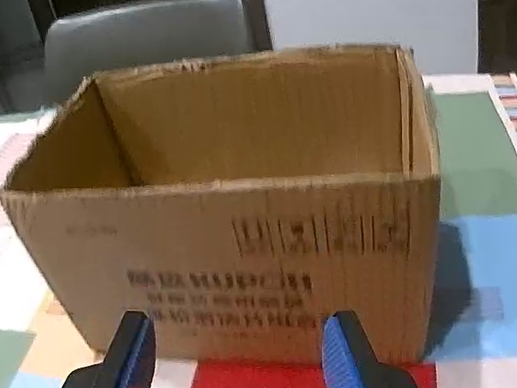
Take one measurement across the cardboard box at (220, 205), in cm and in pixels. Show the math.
Real span: about 20.1 cm
Opposite edges: (220, 59), (220, 358)
Apparent span = 358 - 59 = 299 px
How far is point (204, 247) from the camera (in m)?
0.25
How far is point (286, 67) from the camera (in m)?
0.34
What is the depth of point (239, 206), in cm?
22.7
